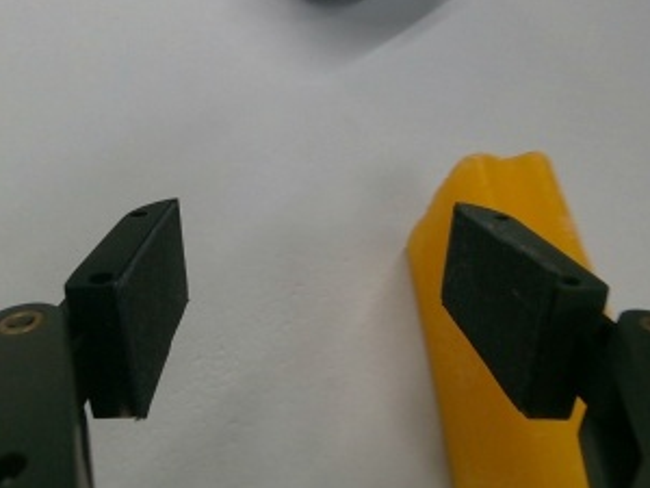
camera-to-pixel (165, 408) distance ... 16 cm
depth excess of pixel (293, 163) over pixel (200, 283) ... 3 cm
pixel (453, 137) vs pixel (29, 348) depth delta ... 18 cm
